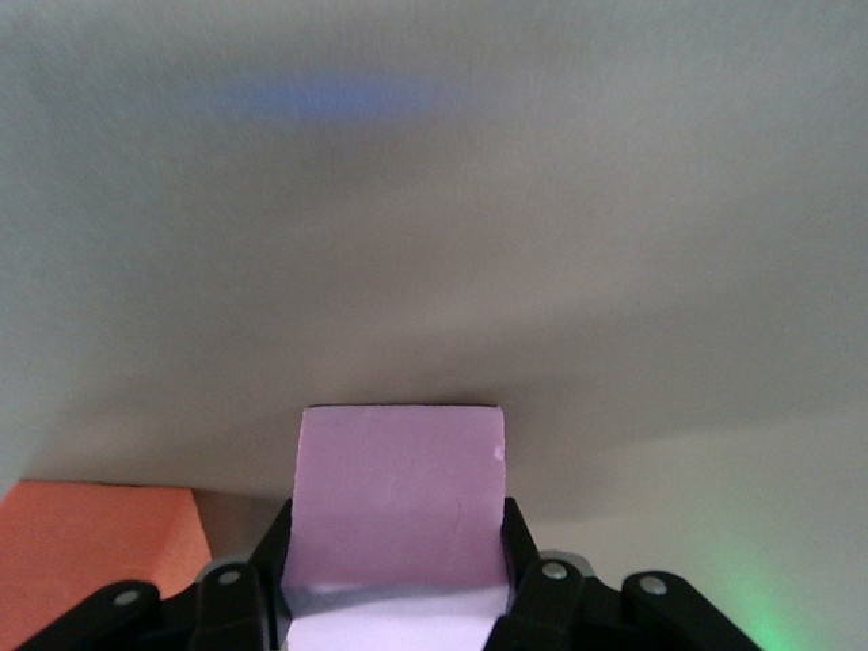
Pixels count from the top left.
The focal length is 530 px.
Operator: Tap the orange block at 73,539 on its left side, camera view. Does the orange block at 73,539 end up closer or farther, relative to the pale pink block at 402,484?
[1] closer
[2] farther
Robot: [1]
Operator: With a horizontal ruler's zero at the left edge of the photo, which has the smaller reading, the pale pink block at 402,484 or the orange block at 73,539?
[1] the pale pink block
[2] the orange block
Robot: [2]
